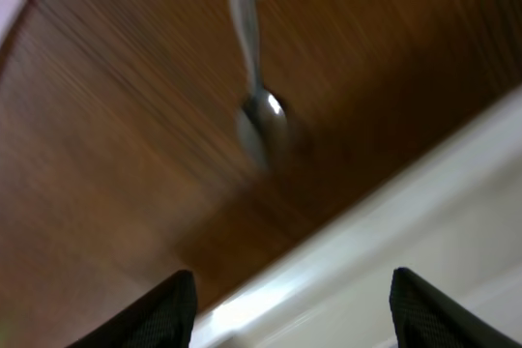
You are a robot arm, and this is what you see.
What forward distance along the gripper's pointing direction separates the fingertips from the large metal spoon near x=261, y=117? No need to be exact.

Approximately 10 centimetres

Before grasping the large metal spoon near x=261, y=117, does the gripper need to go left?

Yes

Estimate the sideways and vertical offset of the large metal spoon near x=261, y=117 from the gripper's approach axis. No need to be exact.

Left 2 centimetres / up 2 centimetres

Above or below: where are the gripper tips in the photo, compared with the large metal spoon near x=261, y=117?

Below

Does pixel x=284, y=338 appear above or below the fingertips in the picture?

Below

